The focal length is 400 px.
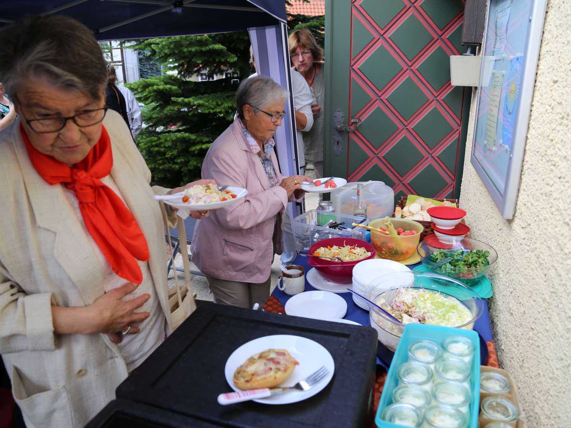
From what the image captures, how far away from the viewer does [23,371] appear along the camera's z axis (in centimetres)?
129

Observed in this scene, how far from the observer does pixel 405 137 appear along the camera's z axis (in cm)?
424

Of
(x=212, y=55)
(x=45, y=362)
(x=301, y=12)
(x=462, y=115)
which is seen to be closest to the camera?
(x=45, y=362)

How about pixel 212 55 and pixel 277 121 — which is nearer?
pixel 277 121

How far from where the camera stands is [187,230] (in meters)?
4.13

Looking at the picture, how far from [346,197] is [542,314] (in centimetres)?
184

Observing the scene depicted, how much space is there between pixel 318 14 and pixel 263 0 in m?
12.9

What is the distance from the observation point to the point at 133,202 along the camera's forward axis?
1.47 meters

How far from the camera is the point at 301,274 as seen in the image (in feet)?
6.26

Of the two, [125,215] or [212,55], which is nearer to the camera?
[125,215]

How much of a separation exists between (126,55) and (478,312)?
17893 millimetres

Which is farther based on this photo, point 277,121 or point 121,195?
point 277,121

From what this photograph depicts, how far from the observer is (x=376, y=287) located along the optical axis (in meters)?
1.74

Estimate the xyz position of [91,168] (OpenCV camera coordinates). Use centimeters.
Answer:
(-64, -15, 133)

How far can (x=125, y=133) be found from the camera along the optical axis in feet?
5.29

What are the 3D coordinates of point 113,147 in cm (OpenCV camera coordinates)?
(-65, -25, 152)

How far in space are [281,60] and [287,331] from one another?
2.78 meters

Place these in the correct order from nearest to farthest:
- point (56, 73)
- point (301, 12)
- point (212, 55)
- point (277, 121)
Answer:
point (56, 73)
point (277, 121)
point (212, 55)
point (301, 12)

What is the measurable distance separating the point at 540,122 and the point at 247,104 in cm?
146

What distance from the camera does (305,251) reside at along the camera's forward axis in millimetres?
2423

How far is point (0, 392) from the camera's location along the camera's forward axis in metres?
1.79

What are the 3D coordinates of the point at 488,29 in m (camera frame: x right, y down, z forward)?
(1.18, -1.08, 2.34)

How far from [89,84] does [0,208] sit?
43 centimetres
